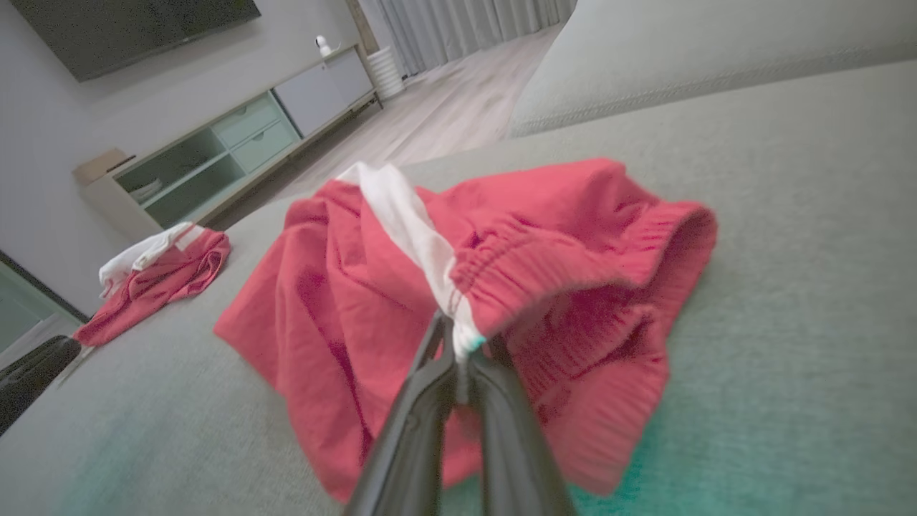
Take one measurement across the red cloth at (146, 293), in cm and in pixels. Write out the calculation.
Physical size ~ 19.0 cm
Edge pixels: (75, 338), (228, 242)
Size in the image = sqrt((228 - 75)**2 + (338 - 242)**2) = 181 px
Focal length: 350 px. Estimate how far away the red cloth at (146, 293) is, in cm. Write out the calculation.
Distance = focal length * physical size / size in the image = 350 * 19.0 / 181 = 36.7 cm
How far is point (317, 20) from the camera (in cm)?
272.7
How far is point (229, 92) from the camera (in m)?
2.165
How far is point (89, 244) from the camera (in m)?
1.624
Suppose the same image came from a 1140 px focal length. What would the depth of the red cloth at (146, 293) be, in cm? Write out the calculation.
Distance = focal length * physical size / size in the image = 1140 * 19.0 / 181 = 119.7 cm
